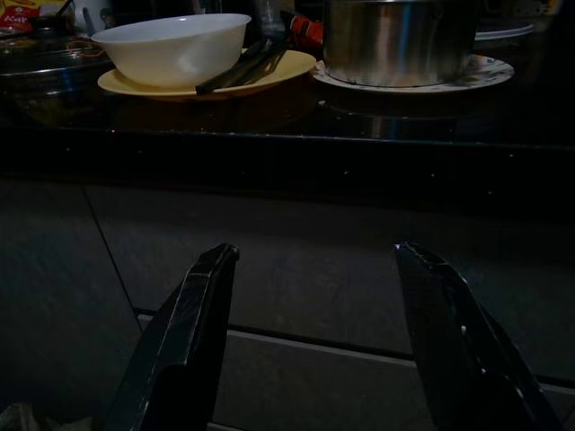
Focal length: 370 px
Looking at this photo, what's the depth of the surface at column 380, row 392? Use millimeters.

about 409 mm

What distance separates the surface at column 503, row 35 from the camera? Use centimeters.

about 49.4 cm

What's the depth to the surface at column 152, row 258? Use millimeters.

about 392 mm

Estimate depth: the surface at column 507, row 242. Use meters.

about 0.277 m

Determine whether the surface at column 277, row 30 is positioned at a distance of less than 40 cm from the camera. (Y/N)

N

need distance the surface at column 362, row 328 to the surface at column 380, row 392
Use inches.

about 4.1 in

